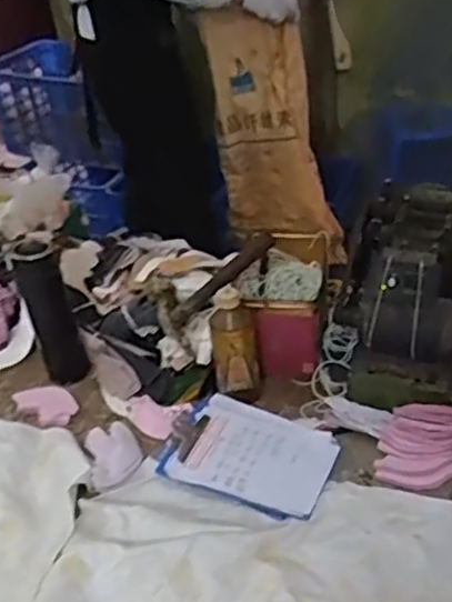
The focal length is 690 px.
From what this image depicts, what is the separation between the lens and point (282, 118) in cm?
203.9

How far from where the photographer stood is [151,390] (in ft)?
3.631

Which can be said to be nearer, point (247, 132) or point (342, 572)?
point (342, 572)

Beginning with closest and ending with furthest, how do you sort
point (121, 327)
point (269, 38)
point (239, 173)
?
point (121, 327), point (269, 38), point (239, 173)

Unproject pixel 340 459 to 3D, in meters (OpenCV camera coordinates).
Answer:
(0.161, 0.223, 0.950)

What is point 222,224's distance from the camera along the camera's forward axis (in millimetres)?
2472

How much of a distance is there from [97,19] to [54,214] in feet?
2.558

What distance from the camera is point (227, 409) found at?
1.031m

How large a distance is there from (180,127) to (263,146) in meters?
0.295

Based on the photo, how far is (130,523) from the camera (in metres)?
0.861

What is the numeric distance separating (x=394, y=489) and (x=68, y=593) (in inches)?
17.11

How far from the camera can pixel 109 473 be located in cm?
93.7

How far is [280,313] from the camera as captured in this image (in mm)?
1055

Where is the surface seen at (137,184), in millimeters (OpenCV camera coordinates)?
(-275, -354, 2446)

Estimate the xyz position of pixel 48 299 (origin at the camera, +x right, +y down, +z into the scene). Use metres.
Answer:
(-0.264, 0.006, 1.119)

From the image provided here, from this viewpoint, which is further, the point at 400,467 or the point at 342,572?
the point at 400,467

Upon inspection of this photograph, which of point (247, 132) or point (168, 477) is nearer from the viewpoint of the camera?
point (168, 477)

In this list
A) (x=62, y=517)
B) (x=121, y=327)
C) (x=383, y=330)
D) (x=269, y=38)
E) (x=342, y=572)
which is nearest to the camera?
(x=342, y=572)

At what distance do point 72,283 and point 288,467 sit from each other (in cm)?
53.8

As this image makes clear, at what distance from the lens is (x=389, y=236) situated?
3.439 ft

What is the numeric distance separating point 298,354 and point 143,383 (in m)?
0.247

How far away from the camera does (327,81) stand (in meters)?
2.842

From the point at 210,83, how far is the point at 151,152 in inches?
12.97
